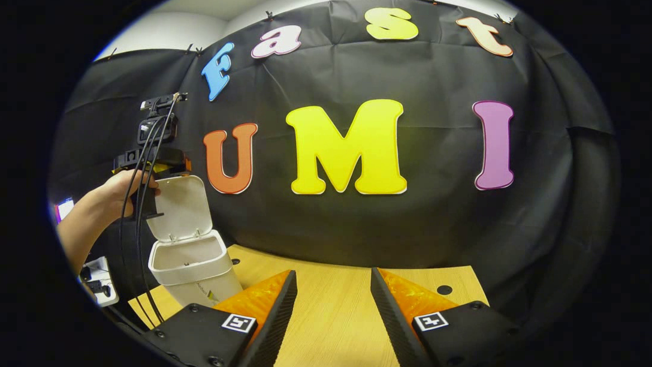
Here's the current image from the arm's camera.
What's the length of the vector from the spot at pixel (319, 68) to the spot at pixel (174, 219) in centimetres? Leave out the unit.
66.2
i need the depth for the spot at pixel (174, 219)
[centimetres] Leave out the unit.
37.4
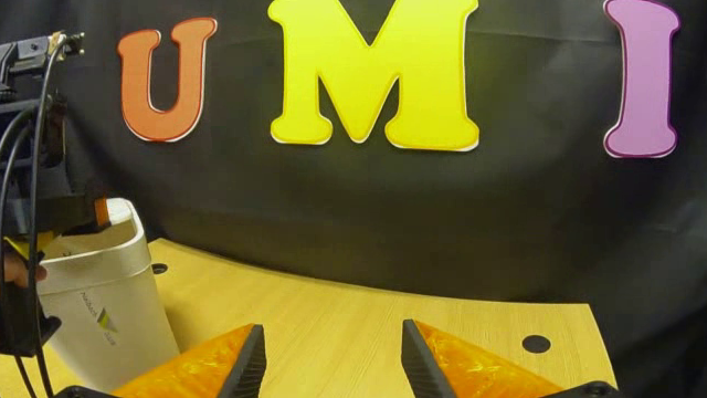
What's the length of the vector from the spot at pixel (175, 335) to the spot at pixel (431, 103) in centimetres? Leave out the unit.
62.1
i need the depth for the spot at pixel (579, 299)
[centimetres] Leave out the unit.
59.3
